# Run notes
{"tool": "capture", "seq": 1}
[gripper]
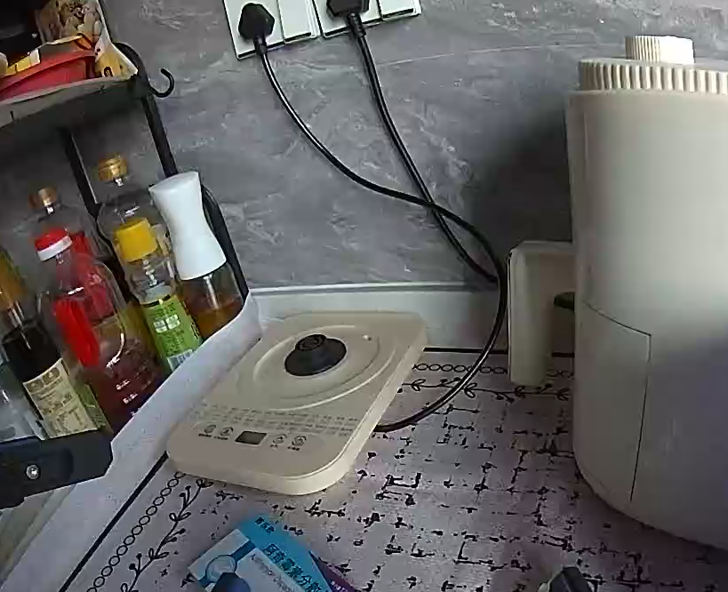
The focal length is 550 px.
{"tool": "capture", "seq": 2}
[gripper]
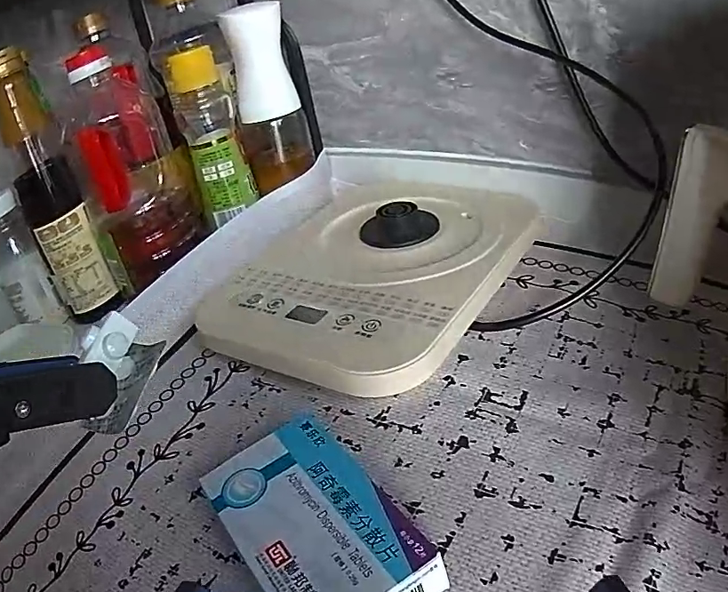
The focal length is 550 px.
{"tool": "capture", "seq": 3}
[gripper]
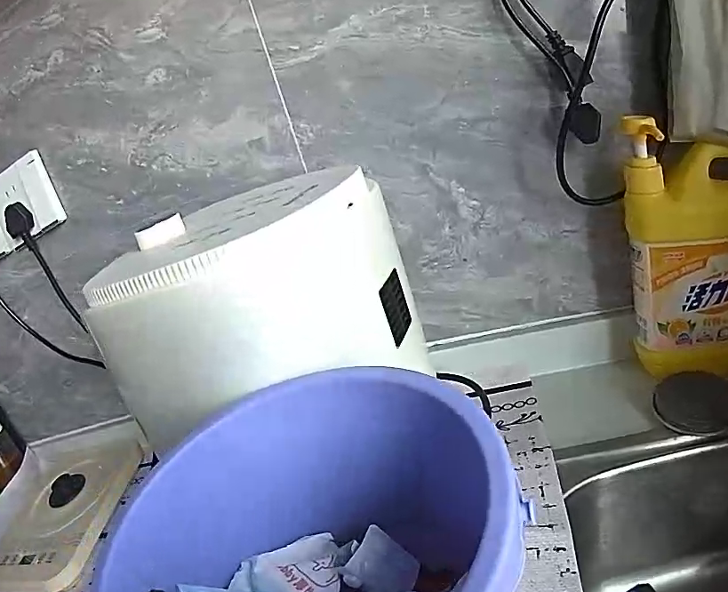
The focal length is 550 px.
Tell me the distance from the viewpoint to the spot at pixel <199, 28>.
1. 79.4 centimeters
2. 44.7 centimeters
2. 44.7 centimeters
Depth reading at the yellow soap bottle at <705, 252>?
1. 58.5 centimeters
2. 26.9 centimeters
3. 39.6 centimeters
3. 39.6 centimeters
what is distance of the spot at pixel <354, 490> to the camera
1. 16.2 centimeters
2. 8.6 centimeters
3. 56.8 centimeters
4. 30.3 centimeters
4. 30.3 centimeters
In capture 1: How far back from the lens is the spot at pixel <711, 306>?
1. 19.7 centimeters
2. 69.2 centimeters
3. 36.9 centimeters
1. 19.7 centimeters
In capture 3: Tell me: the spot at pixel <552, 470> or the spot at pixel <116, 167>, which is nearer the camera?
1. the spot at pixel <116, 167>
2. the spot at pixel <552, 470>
2. the spot at pixel <552, 470>
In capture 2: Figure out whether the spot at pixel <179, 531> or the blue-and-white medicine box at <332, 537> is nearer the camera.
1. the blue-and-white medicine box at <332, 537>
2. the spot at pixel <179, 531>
1. the blue-and-white medicine box at <332, 537>
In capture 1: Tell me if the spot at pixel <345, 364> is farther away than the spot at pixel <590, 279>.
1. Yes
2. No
1. Yes
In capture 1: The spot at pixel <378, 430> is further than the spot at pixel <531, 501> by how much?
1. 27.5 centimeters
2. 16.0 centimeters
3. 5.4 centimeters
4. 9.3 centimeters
4. 9.3 centimeters
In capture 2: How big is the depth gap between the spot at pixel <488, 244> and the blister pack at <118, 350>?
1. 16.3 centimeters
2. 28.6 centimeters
1. 16.3 centimeters
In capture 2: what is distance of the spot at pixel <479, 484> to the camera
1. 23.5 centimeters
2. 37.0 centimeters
1. 23.5 centimeters
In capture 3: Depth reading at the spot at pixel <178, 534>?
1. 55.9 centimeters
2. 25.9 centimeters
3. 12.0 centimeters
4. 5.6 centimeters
2. 25.9 centimeters
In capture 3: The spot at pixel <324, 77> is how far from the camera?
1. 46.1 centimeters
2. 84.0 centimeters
1. 46.1 centimeters
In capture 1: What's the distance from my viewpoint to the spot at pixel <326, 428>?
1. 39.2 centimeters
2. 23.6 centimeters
1. 39.2 centimeters
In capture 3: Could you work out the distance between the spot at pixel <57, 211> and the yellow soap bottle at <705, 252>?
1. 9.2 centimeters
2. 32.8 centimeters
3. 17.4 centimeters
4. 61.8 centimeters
4. 61.8 centimeters
